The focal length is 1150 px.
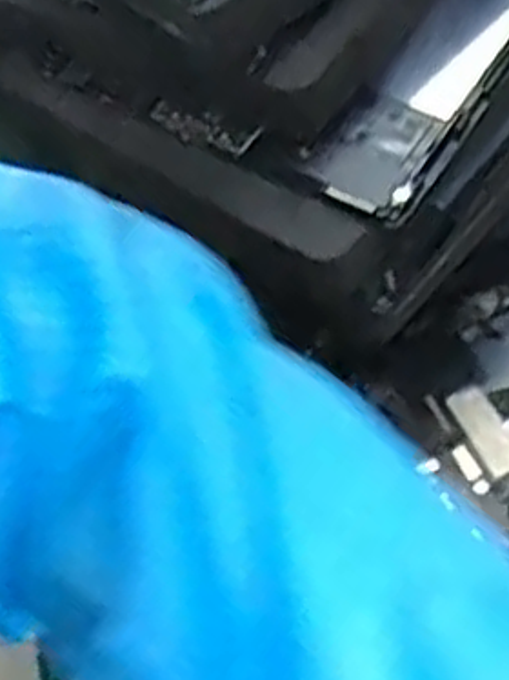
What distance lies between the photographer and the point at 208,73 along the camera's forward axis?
1.142ft

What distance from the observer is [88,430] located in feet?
0.841

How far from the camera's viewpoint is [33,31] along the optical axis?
401mm

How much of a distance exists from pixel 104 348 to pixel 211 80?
12.6 centimetres

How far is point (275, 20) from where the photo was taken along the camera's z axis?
0.346 metres

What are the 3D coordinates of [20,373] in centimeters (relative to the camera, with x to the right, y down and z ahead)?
(-5.0, 0.7, 25.5)

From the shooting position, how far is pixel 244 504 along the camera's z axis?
249 millimetres

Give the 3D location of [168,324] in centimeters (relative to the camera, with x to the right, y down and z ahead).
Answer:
(-1.9, -0.4, 26.8)

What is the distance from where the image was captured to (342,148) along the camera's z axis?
0.365 meters

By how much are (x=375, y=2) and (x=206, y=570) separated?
0.656ft

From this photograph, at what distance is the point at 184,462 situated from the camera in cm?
24.9

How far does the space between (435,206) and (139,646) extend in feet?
0.611

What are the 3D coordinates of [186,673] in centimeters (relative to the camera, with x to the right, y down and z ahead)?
(-1.4, 7.2, 25.5)

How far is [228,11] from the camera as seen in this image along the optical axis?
336mm

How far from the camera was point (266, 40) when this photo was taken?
13.70 inches
